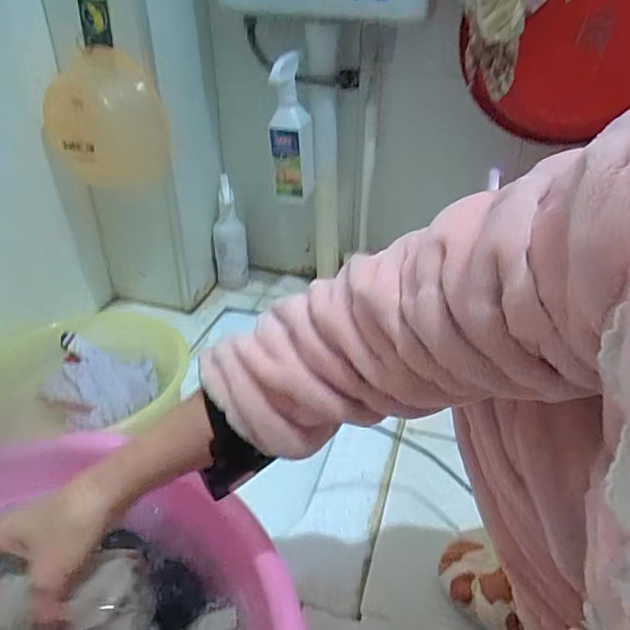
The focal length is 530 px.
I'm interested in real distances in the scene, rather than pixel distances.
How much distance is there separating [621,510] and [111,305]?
43.32 inches

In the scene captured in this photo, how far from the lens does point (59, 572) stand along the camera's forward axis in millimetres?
339

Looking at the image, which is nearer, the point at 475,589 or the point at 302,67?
the point at 475,589

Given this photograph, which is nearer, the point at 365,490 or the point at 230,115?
the point at 365,490

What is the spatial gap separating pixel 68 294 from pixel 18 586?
81.8 cm

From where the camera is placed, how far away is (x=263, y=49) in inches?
36.82

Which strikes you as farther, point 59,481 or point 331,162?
point 331,162

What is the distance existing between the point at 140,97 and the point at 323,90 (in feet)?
0.981

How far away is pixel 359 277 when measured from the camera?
34.0 cm

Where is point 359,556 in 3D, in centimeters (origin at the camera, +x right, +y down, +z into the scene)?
(5.6, 30.5, 66.5)

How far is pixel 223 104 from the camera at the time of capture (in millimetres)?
1058

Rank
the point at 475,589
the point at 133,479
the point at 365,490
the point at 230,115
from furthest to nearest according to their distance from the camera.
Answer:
the point at 230,115
the point at 365,490
the point at 475,589
the point at 133,479

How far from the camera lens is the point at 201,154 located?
1.137 meters

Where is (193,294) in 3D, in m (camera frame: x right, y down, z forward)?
(-0.271, -0.046, 1.170)

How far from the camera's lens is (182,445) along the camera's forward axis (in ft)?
1.209

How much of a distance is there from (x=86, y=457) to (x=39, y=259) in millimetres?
596

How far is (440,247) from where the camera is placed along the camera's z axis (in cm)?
30.3

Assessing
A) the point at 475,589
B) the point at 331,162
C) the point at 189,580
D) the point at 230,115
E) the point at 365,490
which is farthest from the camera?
the point at 230,115

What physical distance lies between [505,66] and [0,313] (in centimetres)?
98.6

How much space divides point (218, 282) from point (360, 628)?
77.3cm

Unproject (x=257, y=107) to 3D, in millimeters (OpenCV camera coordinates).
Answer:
(-118, -430, 1091)

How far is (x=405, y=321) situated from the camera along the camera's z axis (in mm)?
314

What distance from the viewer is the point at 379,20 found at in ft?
2.639
